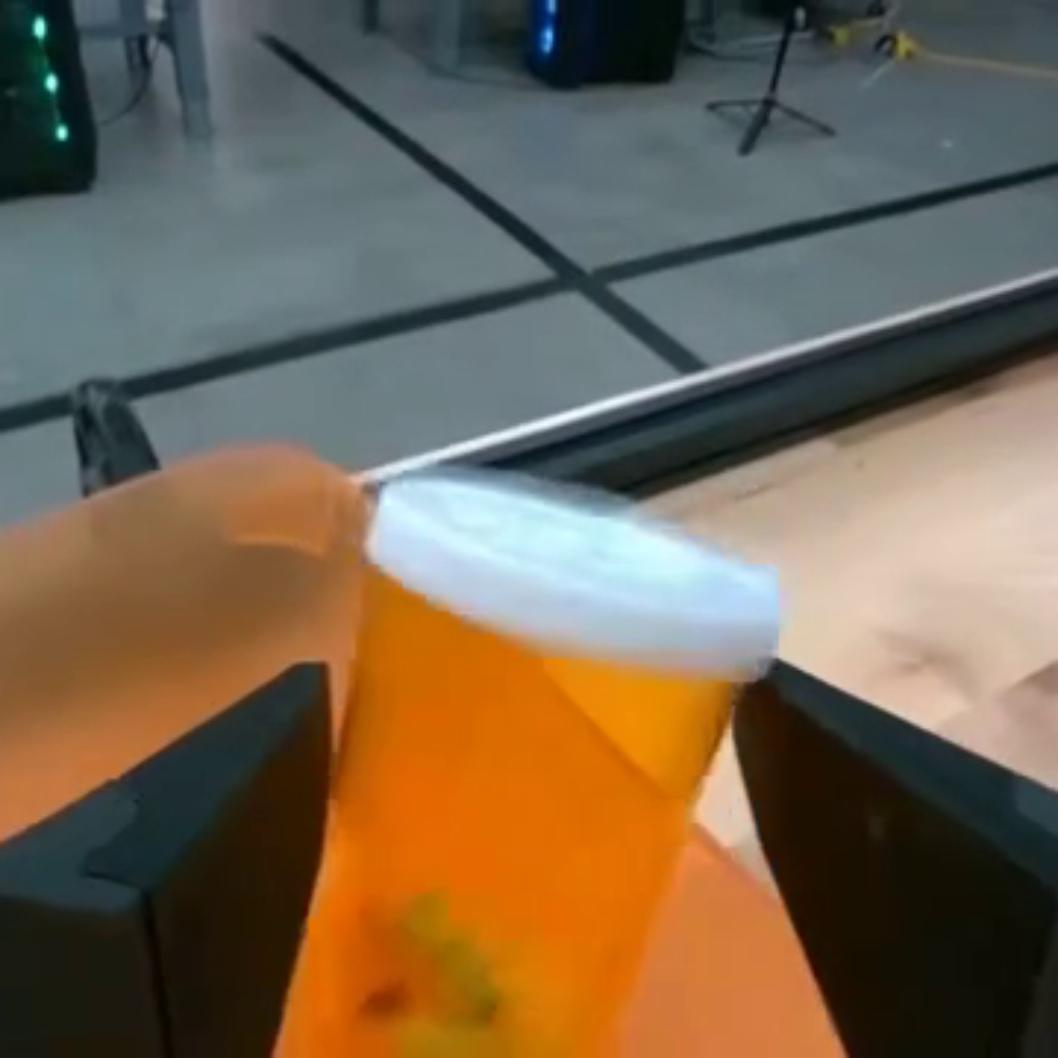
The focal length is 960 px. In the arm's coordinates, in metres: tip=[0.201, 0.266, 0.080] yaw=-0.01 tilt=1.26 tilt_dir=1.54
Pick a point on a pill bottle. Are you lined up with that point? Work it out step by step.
Pill bottle: pixel (495, 794)
Spot straight below the gripper: (543, 704)
Offset right in the picture ≈ -0.006 m
Offset up in the picture ≈ -0.012 m
Picture right, in the arm's axes = (cos(yaw), sin(yaw)) = (cos(-0.01), sin(-0.01)) = (1.000, -0.010)
Picture up, in the arm's axes = (-sin(yaw), cos(yaw)) = (0.010, 1.000)
Move = offset right · picture right + offset up · picture up = -0.006 · (1.000, -0.010) + (-0.012) · (0.010, 1.000) = (-0.006, -0.012) m
New position = tip + move = (0.201, 0.266) + (-0.006, -0.012) = (0.195, 0.254) m
Length of the move = √((-0.006)² + (-0.012)²) = 0.013 m
Lined up (within 0.02 m)? 0.013 < 0.02, so yes
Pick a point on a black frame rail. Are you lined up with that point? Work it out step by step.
Black frame rail: pixel (921, 336)
Spot straight below the gripper: (543, 704)
Offset right in the picture ≈ 0.152 m
Offset up in the picture ≈ 0.224 m
Picture right, in the arm's axes = (cos(yaw), sin(yaw)) = (cos(-0.01), sin(-0.01)) = (1.000, -0.010)
Picture up, in the arm's axes = (-sin(yaw), cos(yaw)) = (0.010, 1.000)
Move = offset right · picture right + offset up · picture up = 0.152 · (1.000, -0.010) + 0.224 · (0.010, 1.000) = (0.154, 0.222) m
New position = tip + move = (0.201, 0.266) + (0.154, 0.222) = (0.355, 0.488) m
Length of the move = √(0.154² + 0.222²) = 0.270 m
Lined up (within 0.02 m)? 0.270 ≥ 0.02, so no
